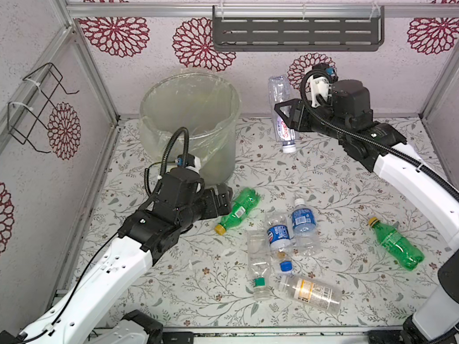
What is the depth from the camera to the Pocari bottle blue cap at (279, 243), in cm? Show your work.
Edge pixels: (276, 212), (282, 274)
Physical span ~ 17.2 cm
Span in pixels = sqrt((282 - 276)**2 + (274 - 212)**2) = 62 px
Focal length ~ 330 px
Depth = focal length * physical span / span in pixels = 330 * 17.2 / 62 = 91.5 cm
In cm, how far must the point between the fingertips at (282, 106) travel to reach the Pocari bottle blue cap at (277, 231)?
33.6
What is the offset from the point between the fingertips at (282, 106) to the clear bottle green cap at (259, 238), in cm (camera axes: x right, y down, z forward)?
-5.2, 34.3, 10.3
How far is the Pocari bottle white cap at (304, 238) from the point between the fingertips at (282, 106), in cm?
39.7
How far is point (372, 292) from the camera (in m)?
0.84
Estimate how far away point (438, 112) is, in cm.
122.5
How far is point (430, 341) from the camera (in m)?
0.62
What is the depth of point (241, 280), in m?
0.86
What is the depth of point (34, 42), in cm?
84.0
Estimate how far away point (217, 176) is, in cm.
102.7
